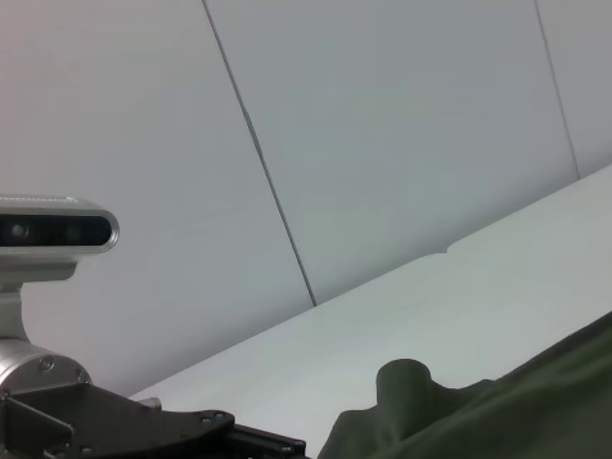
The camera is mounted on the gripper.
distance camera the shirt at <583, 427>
Approx. 47.1 cm.
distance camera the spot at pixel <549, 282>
Approx. 72.7 cm.
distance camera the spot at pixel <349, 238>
Approx. 91.6 cm.
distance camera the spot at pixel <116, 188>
Approx. 81.9 cm.
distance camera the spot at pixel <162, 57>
Approx. 81.3 cm.
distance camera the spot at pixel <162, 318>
Approx. 85.8 cm.
